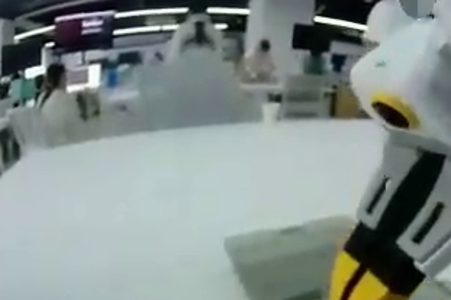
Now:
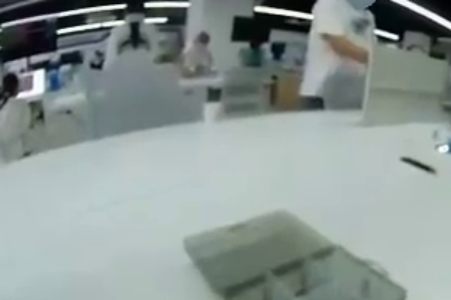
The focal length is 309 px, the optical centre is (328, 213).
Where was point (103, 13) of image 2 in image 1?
[164, 16]
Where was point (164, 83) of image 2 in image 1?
[222, 81]
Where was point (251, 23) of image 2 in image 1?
[311, 31]
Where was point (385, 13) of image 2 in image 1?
hidden
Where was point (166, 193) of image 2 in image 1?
[213, 189]
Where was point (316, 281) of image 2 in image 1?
out of view
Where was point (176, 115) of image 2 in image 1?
[233, 115]
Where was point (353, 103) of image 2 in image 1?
hidden
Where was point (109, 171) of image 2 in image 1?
[155, 164]
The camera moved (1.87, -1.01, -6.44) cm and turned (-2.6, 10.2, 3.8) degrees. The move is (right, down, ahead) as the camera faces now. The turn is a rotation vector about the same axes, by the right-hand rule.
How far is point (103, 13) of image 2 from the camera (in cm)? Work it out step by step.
Match in image 1: (164, 16)
Lens distortion: too large to triangulate
Depth by eye ≈ 301.0 cm
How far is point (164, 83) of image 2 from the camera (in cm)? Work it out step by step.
Match in image 1: (222, 81)
Lens distortion: too large to triangulate
Depth by eye ≈ 109.0 cm
